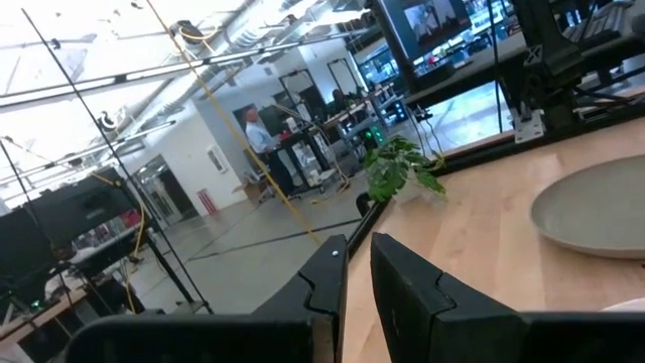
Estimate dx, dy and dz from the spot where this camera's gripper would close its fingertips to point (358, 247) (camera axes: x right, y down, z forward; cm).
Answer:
(5.4, 10.2, 52.3)

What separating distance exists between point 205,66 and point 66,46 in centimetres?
169.5

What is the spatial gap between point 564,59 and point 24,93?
4.64m

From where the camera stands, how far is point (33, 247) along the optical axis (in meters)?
1.65

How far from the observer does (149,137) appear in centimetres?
492.8

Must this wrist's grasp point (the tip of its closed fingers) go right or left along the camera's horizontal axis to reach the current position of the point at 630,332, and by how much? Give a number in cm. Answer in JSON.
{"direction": "right", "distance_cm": 2.2}

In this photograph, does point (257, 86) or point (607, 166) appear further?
point (257, 86)

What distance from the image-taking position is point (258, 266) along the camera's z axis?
306.5 centimetres

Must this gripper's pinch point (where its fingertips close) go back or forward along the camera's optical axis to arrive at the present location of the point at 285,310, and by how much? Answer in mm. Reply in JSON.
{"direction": "back", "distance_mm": 51}

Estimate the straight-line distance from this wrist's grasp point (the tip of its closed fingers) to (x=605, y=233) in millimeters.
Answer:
378

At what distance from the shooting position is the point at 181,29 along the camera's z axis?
13.832ft

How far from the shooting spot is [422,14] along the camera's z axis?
1.15 m

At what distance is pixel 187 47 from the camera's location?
4.43 metres

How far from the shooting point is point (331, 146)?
4491 mm

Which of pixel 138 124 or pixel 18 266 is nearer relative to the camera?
pixel 18 266

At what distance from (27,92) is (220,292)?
9.848 feet

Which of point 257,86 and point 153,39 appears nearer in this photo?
point 153,39

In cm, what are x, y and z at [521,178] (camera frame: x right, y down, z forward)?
(34.0, -1.0, 56.1)

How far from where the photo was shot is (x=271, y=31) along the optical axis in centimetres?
499.8

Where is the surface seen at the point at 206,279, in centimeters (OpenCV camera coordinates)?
(-124.8, 99.7, 341.1)

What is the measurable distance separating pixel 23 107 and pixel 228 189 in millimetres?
2583

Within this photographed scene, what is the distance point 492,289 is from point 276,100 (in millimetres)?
5127

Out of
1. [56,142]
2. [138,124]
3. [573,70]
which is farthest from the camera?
[138,124]

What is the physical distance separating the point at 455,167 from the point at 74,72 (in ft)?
14.49

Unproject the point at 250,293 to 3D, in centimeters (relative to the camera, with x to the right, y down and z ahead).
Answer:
(-59.3, 86.7, 258.7)

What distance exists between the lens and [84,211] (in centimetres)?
186.0

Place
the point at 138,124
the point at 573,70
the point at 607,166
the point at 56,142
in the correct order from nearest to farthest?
the point at 607,166
the point at 573,70
the point at 56,142
the point at 138,124
